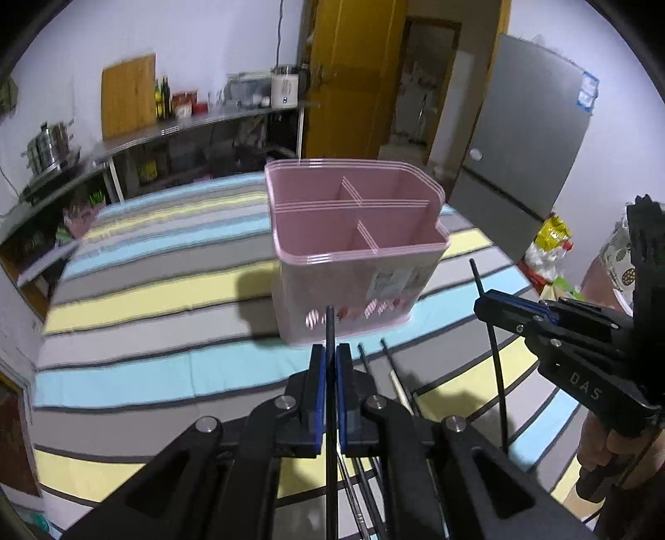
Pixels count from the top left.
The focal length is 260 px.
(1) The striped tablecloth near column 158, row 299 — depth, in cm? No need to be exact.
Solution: Approx. 25 cm
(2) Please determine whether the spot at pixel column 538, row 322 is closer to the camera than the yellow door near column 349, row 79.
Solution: Yes
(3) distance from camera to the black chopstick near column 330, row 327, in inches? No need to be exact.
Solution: Approx. 5 in
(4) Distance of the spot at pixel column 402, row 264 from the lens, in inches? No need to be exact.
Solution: Approx. 8 in
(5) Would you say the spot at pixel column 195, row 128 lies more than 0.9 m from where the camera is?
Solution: Yes
